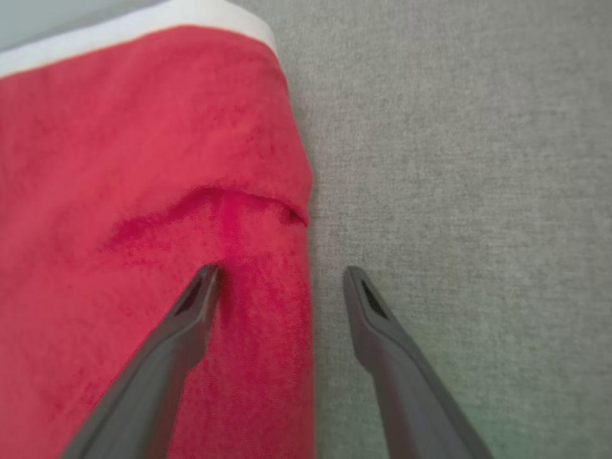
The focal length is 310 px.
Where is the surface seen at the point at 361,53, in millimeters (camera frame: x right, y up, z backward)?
(24, 79, -149)

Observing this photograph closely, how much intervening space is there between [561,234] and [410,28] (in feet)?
0.349

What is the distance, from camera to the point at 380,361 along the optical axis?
77 millimetres

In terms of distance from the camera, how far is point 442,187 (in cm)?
11.5

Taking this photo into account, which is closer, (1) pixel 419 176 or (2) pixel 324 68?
(1) pixel 419 176

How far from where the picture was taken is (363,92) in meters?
0.140

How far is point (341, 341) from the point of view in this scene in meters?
0.106

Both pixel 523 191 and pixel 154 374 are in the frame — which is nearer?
pixel 154 374

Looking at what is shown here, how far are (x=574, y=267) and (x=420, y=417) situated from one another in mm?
72

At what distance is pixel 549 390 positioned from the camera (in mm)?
88

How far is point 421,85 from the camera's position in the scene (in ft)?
0.436

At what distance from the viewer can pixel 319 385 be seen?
0.338 feet

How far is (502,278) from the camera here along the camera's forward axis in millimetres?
101

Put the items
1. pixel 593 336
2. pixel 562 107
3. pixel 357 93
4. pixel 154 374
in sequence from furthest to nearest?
1. pixel 357 93
2. pixel 562 107
3. pixel 593 336
4. pixel 154 374

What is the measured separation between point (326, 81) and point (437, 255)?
9.2 centimetres

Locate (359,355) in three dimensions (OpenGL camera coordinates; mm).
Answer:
(15, -36, -89)

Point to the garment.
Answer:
[67,222]

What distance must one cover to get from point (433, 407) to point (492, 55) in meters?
0.131
